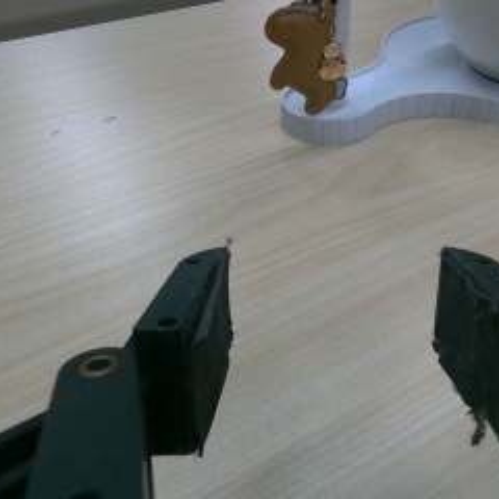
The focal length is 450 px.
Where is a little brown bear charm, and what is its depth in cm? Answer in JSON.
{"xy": [300, 25], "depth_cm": 22.1}
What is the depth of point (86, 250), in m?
0.198
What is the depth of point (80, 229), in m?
0.209
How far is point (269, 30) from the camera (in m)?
0.224
